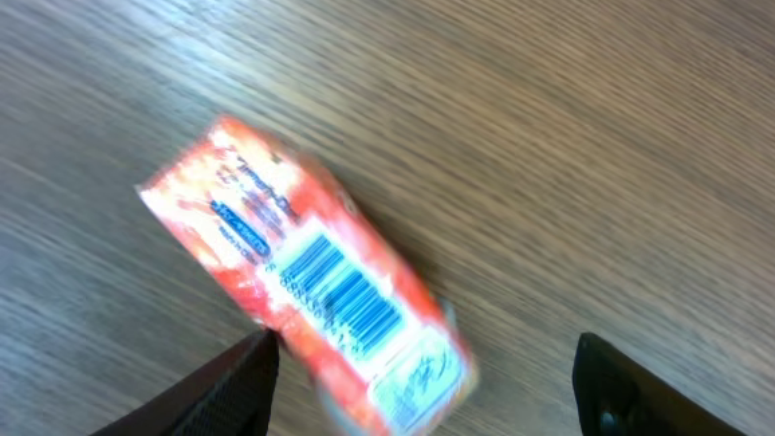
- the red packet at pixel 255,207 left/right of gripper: Left
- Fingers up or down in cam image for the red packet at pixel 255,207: Up
